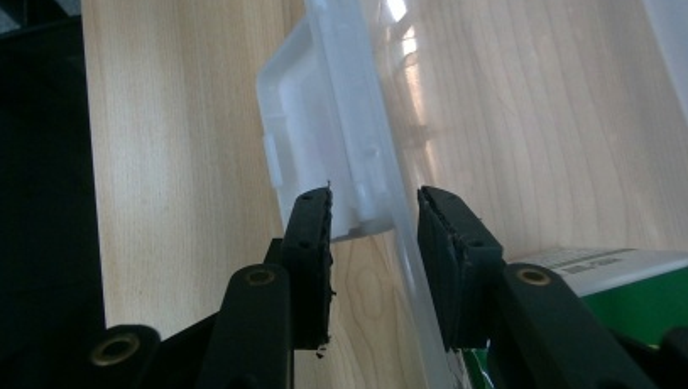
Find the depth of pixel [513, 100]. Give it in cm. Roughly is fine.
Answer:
19 centimeters
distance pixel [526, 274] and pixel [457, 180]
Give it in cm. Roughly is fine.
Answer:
12 centimeters
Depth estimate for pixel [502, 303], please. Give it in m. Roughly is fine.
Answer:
0.07 meters
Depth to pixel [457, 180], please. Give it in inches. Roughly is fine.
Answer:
7 inches
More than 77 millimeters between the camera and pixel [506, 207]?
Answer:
yes
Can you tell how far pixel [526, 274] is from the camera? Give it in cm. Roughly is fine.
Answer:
7 centimeters
